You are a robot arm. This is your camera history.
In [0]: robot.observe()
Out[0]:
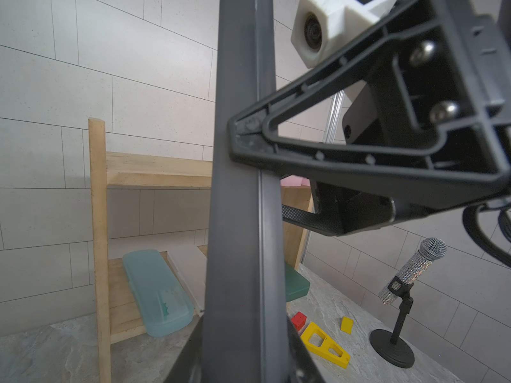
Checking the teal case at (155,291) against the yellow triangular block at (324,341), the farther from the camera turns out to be the yellow triangular block.
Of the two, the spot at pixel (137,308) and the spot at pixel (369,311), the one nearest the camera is the spot at pixel (137,308).
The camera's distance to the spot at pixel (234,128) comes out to 7.8 centimeters.
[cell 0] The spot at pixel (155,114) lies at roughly 53.1 centimeters from the camera.
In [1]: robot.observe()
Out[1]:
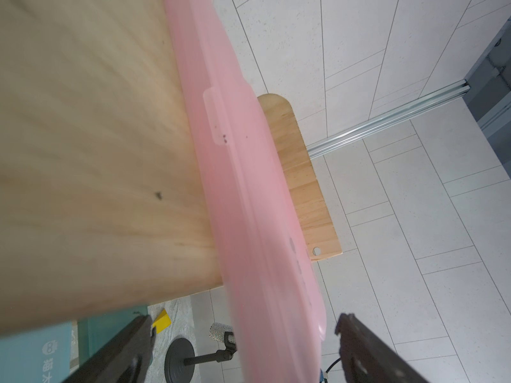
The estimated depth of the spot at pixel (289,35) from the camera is 35.6 centimeters.
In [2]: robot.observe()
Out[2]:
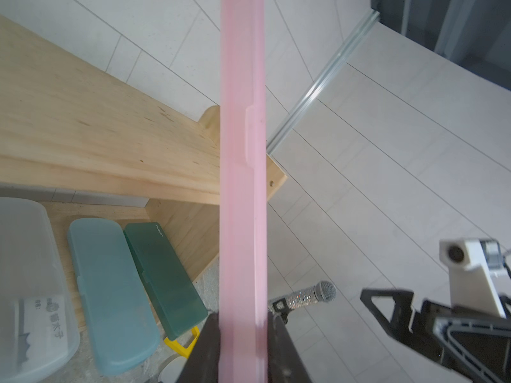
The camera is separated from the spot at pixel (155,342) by 26.6 centimeters.
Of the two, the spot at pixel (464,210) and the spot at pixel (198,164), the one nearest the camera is the spot at pixel (198,164).
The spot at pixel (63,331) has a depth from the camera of 21.1 centimeters.
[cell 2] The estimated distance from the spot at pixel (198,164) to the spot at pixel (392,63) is 71.2 centimeters.
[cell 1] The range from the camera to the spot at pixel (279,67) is 40.6 centimeters.
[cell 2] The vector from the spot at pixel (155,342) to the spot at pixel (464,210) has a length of 75.0 centimeters.
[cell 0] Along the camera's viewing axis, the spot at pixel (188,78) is 55.2 centimeters out.
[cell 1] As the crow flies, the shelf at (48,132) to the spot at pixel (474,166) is 80.4 centimeters.
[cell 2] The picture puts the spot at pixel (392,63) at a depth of 67.2 centimeters.
